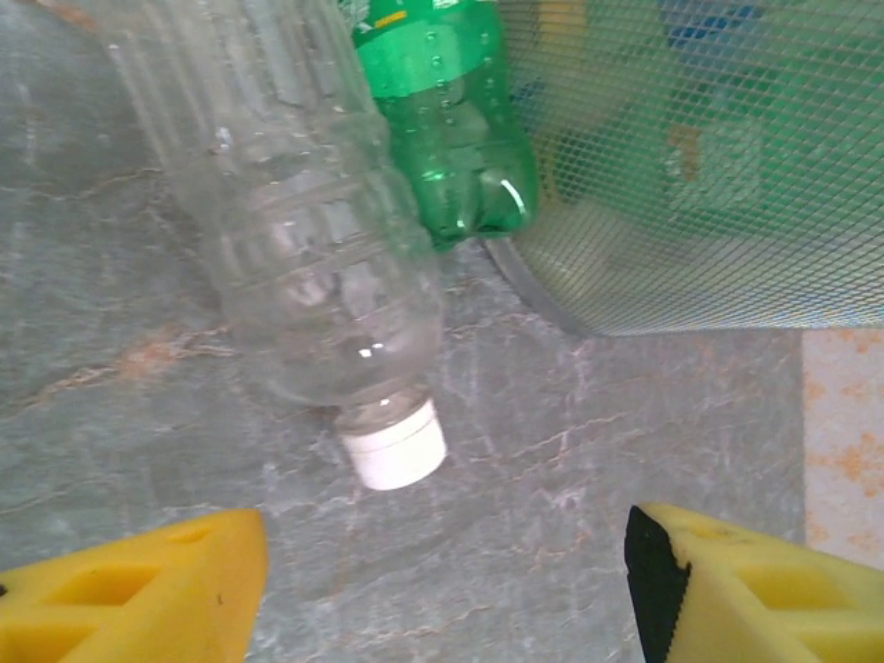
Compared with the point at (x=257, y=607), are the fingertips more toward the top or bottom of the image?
The fingertips are closer to the top edge than the point at (x=257, y=607).

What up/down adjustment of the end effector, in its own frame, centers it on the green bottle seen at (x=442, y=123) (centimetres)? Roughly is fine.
Move the gripper 6 centimetres up.

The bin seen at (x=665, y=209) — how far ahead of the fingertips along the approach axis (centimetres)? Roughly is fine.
Approximately 12 centimetres.

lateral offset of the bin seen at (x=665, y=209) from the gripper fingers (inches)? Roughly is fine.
My estimate is 3 inches right.

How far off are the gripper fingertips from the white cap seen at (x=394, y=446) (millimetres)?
Distance is 69 millimetres.

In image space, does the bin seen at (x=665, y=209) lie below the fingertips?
No.

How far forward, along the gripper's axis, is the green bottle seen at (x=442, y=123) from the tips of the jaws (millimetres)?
120 millimetres.

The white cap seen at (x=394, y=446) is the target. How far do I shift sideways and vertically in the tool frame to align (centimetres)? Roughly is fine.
It's 1 centimetre left and 3 centimetres down.

